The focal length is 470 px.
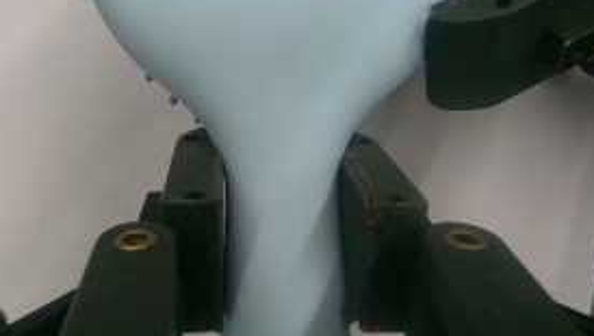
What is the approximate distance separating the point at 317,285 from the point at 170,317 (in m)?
0.04

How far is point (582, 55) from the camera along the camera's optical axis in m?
0.10

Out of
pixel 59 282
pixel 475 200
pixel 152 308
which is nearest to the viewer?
pixel 152 308

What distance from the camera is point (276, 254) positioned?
93 mm

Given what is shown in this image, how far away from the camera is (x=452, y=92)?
0.10m

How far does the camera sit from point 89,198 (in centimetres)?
16.6

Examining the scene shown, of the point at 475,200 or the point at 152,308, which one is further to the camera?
the point at 475,200

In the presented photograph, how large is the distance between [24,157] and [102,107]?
0.115 feet

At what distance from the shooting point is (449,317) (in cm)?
6.6

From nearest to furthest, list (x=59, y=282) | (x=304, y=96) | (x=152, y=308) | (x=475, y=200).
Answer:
(x=152, y=308), (x=304, y=96), (x=59, y=282), (x=475, y=200)

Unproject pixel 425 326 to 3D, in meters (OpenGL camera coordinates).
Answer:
(0.020, -0.025, -0.076)

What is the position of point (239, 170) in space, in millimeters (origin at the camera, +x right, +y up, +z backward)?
(-12, 0, -94)

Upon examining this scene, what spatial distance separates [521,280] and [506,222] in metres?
0.13

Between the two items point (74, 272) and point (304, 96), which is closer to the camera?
point (304, 96)

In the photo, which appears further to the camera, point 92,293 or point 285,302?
point 285,302

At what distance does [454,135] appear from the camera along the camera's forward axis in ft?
0.67

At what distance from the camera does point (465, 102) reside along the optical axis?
0.321ft

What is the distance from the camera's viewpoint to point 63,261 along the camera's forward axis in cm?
15.4

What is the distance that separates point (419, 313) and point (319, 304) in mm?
21

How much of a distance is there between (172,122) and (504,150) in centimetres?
13.8

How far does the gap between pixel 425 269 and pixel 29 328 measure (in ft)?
0.20

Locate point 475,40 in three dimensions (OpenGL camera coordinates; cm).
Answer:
(3.1, 2.2, -8.7)

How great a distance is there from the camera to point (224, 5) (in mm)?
76
